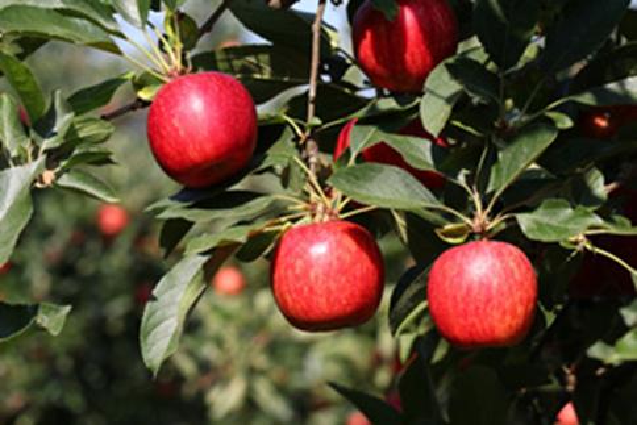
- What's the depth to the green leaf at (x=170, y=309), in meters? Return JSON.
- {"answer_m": 1.222}
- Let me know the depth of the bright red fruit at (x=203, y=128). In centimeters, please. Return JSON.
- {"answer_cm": 120.1}
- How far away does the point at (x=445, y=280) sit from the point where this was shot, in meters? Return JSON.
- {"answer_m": 1.142}
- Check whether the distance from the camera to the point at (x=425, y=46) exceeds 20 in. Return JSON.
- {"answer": true}
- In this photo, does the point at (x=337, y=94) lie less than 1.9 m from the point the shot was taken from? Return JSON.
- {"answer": true}
